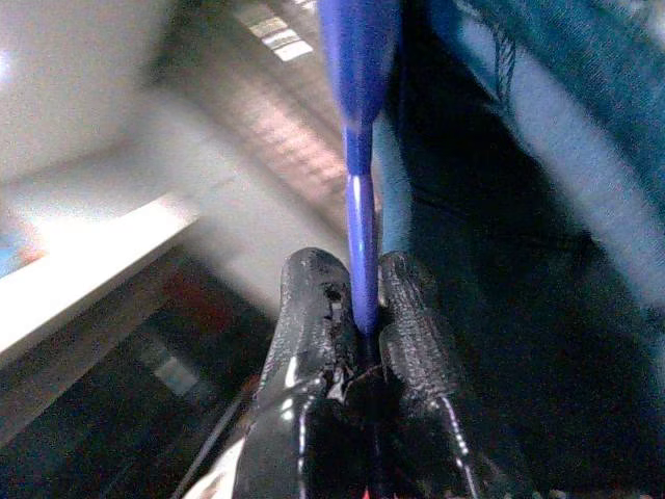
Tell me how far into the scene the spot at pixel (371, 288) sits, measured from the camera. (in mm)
73 millimetres.
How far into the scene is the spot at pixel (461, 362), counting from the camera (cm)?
6.2 centimetres.
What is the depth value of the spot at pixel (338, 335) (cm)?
6.5 centimetres.
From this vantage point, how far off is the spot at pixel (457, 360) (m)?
0.062 metres.
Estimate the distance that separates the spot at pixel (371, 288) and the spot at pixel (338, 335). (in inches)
0.5 inches.
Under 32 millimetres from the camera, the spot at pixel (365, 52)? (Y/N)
N.
